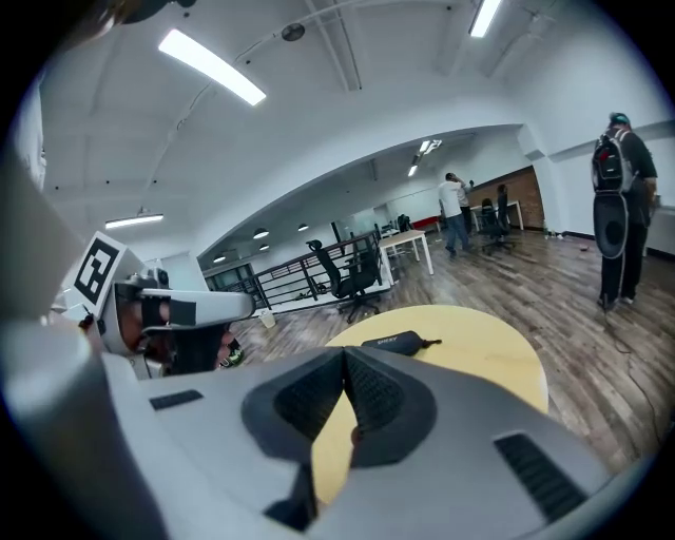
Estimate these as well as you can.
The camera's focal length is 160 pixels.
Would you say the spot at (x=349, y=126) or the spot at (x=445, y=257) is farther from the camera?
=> spot at (x=445, y=257)
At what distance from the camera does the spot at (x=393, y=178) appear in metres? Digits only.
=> 5.63
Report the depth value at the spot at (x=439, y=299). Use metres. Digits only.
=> 1.79
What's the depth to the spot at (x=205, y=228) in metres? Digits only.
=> 3.21
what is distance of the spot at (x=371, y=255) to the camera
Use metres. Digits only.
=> 2.58
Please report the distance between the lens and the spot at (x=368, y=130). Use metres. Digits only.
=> 2.03
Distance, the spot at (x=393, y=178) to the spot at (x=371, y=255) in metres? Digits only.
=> 4.72
